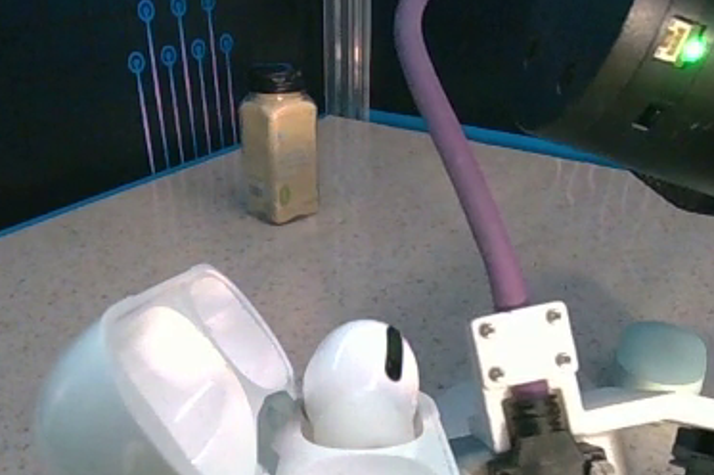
Input: For my depth test, please say which of the small bottle at (280, 112) and the seated earbud at (360, 380) is the farther object.
Output: Farther: the small bottle
Input: Need to know how long the small bottle at (280, 112) is before moving on.
Output: Around 0.108 m long.
Input: How much is the width of the small bottle at (280, 112)?
Output: About 0.051 m, judging by the image.
Input: In the actual world, the seated earbud at (360, 380) is how far from the small bottle at (280, 112)?
Output: About 0.439 m apart.
